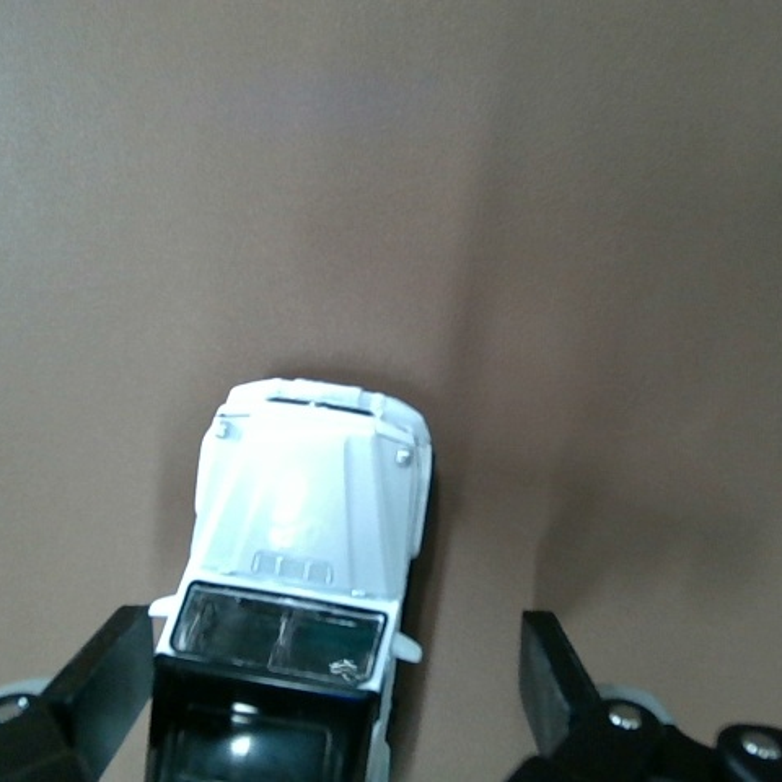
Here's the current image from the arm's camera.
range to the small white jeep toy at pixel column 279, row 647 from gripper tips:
3.6cm
